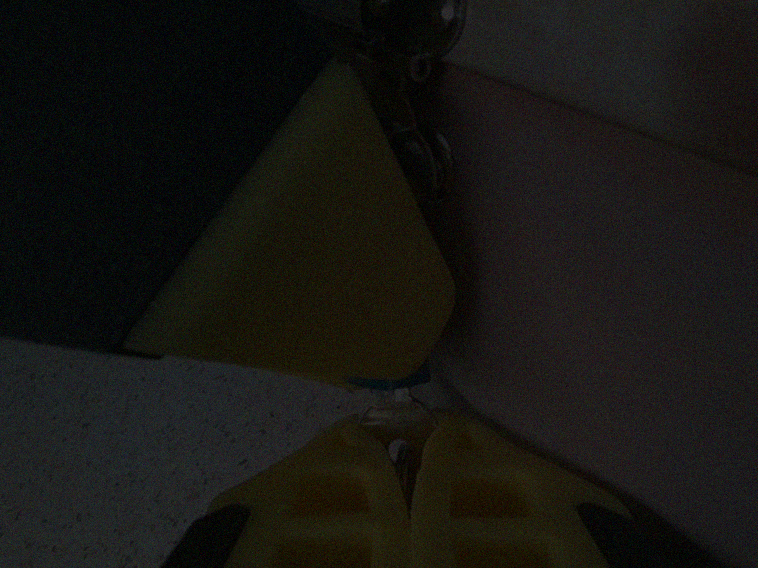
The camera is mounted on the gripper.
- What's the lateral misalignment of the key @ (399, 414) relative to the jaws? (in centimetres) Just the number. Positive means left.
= 0.2
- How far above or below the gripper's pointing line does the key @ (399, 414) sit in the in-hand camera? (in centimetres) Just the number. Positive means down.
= -0.9
